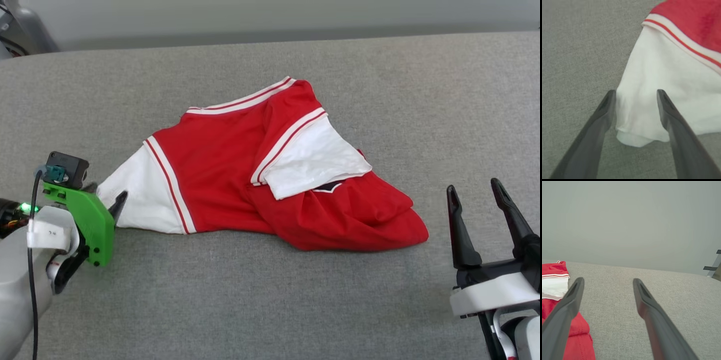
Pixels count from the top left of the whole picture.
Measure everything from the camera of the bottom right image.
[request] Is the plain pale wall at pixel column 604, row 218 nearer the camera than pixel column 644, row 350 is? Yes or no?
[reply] no
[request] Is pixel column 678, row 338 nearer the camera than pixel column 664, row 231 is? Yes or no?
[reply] yes
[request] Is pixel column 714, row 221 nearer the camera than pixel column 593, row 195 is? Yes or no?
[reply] no
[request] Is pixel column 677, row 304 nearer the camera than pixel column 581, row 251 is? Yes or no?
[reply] yes
